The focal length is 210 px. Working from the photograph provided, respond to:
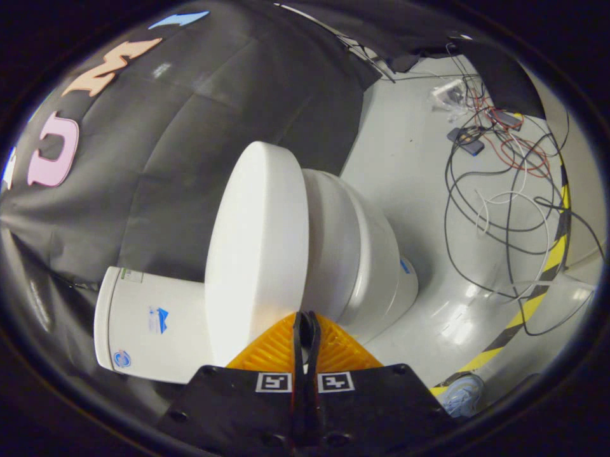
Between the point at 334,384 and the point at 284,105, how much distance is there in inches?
29.90

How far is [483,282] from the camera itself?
12.65 inches

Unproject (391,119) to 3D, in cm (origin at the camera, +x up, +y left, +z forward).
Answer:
(51.4, -34.6, 68.0)

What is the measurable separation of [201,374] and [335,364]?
6.2 centimetres

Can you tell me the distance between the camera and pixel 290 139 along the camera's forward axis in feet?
2.146

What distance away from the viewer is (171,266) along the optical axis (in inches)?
25.31

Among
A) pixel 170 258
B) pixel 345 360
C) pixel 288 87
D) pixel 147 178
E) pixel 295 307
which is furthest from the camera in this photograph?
pixel 170 258

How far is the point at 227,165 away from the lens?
597 millimetres

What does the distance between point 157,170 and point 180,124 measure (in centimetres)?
17.3

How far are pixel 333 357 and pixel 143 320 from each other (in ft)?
1.509

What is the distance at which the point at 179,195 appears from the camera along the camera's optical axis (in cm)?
56.1

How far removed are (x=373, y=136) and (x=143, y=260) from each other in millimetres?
1027

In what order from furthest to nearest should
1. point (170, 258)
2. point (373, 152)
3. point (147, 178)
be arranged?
point (373, 152) → point (170, 258) → point (147, 178)

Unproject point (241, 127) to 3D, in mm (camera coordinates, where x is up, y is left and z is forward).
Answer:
(362, 196, 555)

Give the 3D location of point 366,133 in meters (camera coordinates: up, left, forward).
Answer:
(0.463, -0.255, 0.769)

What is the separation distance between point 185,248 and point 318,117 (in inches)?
28.34

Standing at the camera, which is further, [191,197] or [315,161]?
[315,161]

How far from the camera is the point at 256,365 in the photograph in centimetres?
7.7

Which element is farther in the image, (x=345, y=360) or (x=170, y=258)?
(x=170, y=258)

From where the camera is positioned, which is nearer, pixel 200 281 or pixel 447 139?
pixel 447 139

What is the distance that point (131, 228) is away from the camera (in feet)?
1.682

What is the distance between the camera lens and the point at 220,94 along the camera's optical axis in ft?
1.524

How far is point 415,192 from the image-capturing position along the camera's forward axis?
1.767 feet
